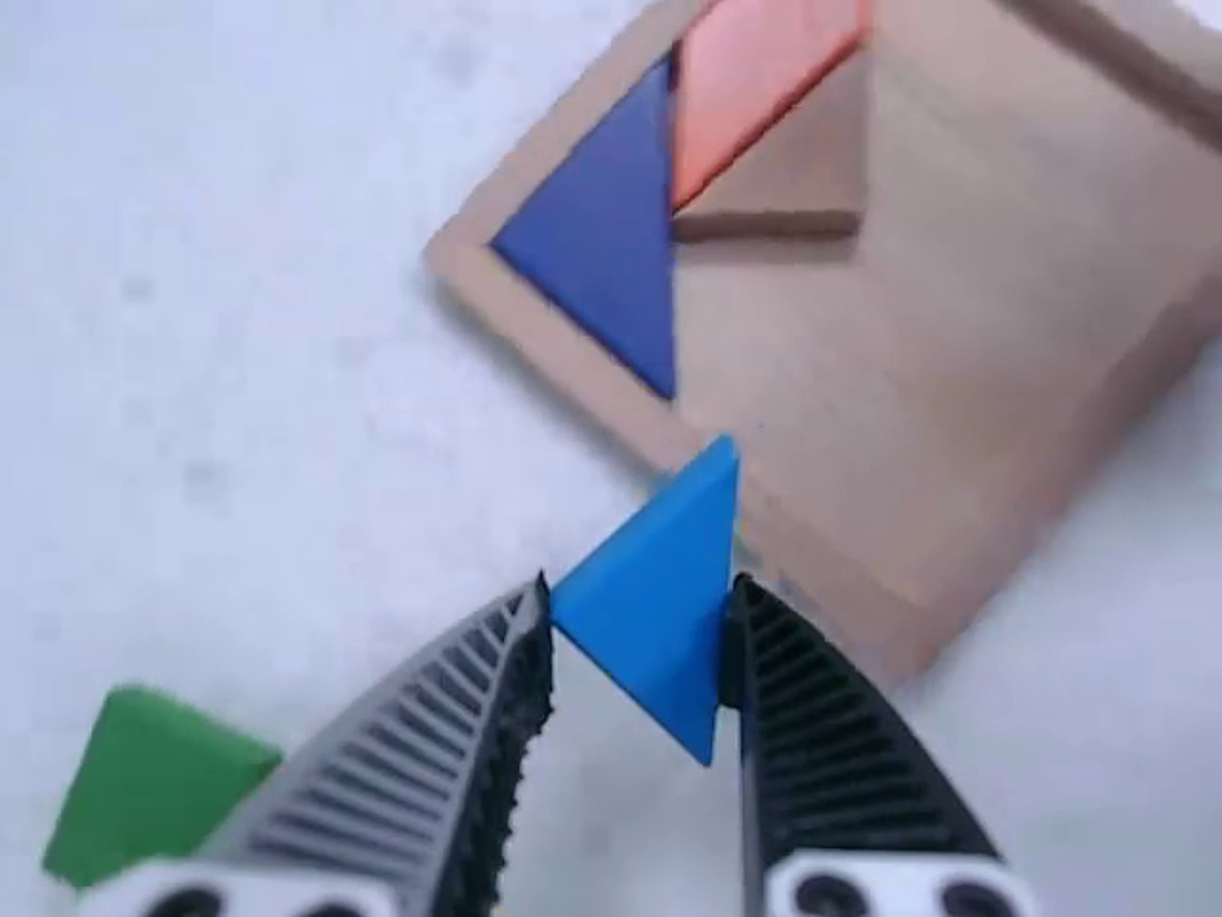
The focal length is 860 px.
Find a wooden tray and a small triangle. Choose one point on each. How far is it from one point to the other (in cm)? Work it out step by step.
Wooden tray: at (955, 325), depth ≈ 15.5 cm
Small triangle: at (659, 575), depth ≈ 11.7 cm
Offset in the image plane ≈ 6.8 cm
Depth offset = 15.5 − 11.7 = 3.8 cm
Straight-line distance = √(offset in the image plane² + depth offset²) = √(6.8² + 3.8²) = 7.8 cm
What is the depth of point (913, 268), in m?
0.158
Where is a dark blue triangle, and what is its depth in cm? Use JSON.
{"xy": [611, 237], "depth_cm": 16.2}
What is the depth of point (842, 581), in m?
0.152
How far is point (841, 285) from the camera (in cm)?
15.9
